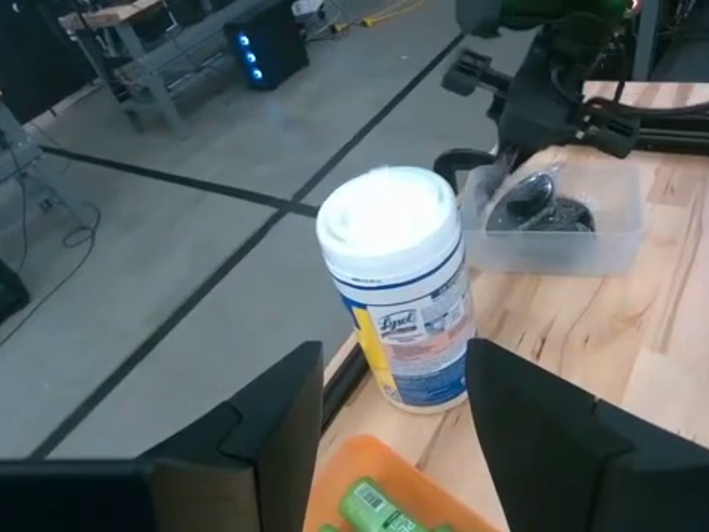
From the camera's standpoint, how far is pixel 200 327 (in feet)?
6.519

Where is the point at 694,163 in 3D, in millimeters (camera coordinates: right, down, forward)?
(430, -130, 599)

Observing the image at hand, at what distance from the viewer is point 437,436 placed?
435 mm

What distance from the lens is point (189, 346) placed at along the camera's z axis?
191.2 cm

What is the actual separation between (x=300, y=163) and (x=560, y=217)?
94.99 inches

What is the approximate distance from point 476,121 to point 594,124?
233.0 cm

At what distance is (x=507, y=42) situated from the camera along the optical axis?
328.4cm

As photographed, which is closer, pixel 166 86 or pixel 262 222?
pixel 262 222

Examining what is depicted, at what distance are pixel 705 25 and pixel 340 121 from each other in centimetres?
202.2

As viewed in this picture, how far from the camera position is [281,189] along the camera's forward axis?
2.642m

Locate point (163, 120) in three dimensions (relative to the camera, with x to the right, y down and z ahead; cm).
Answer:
(-157.5, -119.7, 393.8)

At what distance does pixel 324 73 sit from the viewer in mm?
3776

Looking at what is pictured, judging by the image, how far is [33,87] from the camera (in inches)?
161.75

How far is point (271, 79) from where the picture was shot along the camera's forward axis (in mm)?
3800

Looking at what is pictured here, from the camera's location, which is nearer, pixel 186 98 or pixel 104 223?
pixel 104 223

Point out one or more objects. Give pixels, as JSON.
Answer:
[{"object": "small clear bin", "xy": [615, 235]}]

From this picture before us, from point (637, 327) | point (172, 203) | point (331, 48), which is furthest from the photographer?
point (331, 48)

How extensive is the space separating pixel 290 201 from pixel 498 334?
2.127m
